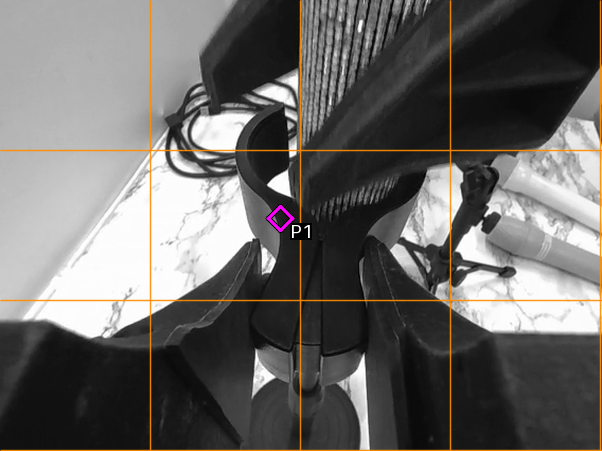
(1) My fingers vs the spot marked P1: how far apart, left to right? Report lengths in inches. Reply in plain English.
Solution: Roughly 0.4 in left for the spot marked P1.
